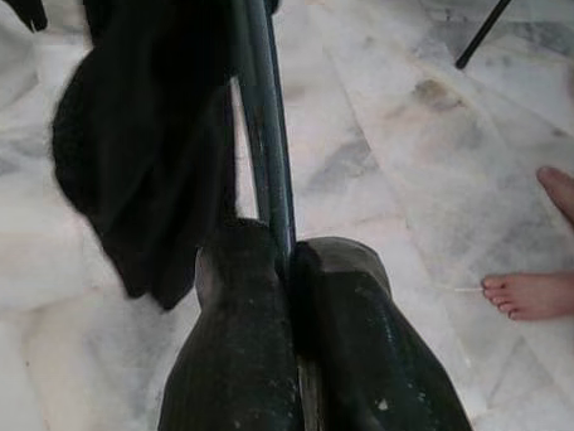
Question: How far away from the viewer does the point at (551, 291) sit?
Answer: 97.6 cm

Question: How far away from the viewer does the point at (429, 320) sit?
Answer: 91.6 cm

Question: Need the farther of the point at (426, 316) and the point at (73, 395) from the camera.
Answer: The point at (426, 316)

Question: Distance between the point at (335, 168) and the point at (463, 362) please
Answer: 41.8 cm

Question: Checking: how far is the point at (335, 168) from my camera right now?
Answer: 101.3 cm

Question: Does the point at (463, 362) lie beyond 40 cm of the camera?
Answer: Yes

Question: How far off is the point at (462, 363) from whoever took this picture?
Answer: 89.5 cm

